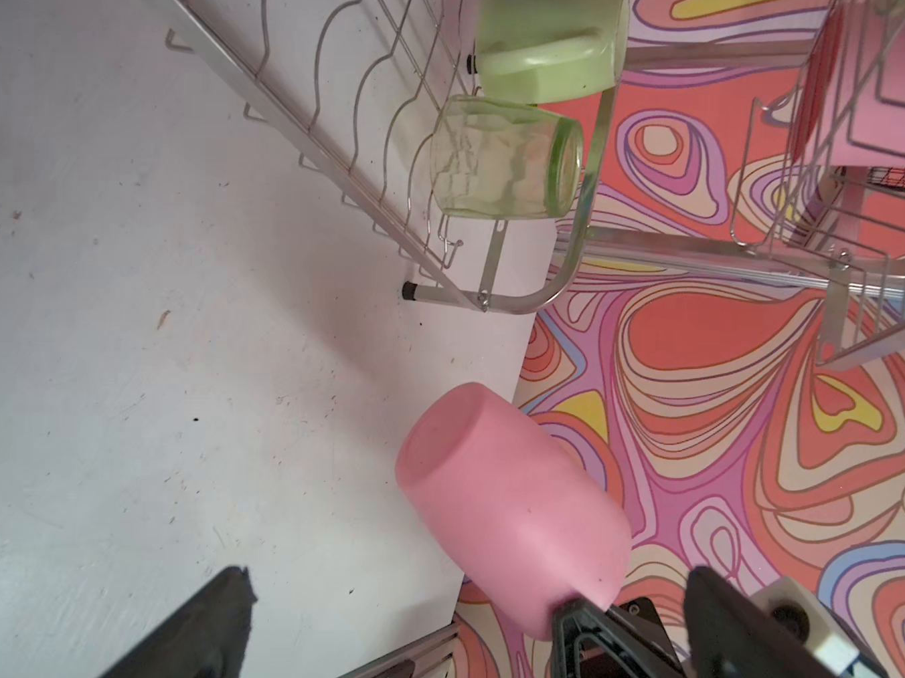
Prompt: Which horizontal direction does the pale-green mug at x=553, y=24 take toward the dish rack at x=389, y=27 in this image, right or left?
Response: left

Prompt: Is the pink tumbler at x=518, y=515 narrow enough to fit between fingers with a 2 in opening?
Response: no

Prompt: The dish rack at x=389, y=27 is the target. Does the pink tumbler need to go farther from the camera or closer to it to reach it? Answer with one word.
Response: farther

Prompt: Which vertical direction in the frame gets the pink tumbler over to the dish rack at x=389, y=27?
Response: up

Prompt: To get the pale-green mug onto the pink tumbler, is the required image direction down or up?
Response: down

